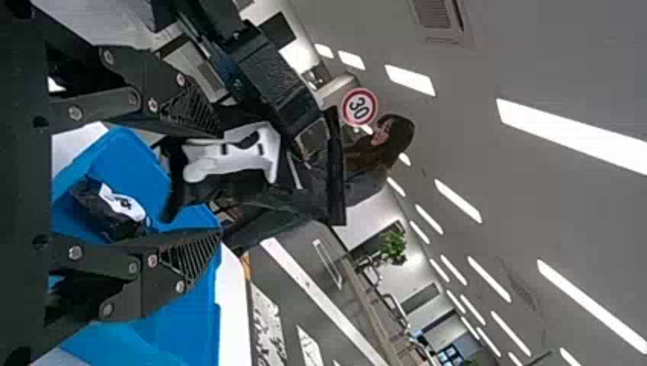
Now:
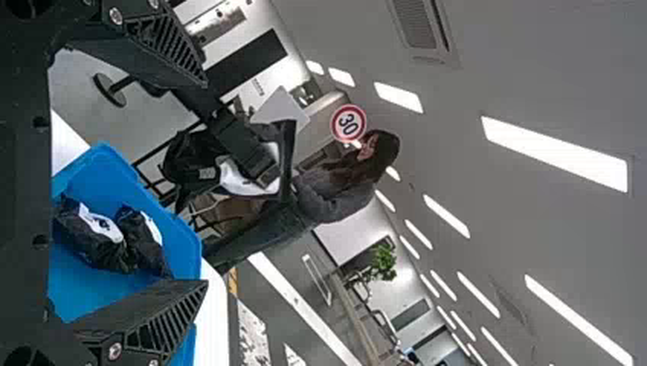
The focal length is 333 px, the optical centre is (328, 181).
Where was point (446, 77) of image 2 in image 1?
[460, 58]
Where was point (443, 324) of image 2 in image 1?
[452, 307]
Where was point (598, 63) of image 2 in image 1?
[624, 39]
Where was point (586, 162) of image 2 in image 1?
[606, 144]
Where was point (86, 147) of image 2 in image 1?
[105, 130]
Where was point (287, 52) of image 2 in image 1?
[296, 35]
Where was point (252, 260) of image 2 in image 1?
[265, 245]
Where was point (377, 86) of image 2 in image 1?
[388, 69]
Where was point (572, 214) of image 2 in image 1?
[589, 198]
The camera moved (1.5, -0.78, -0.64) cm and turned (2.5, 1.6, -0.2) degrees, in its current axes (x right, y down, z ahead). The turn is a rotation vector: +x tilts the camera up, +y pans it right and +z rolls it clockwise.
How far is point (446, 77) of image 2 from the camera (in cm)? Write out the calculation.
Same point in image 1: (460, 58)
Lens distortion: small
Without the rotation = (460, 58) rotated by (-2.5, -1.6, 0.2) degrees = (448, 76)
Shift in x = 448 - 446 = 2 px, too small to triangulate
Depth by eye ~ 329.0 cm
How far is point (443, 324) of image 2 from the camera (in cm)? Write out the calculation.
Same point in image 1: (452, 307)
Lens distortion: small
Without the rotation = (452, 307) rotated by (-2.5, -1.6, 0.2) degrees = (443, 323)
Shift in y = 323 - 324 = -1 px, too small to triangulate
Depth by eye ~ 816.9 cm
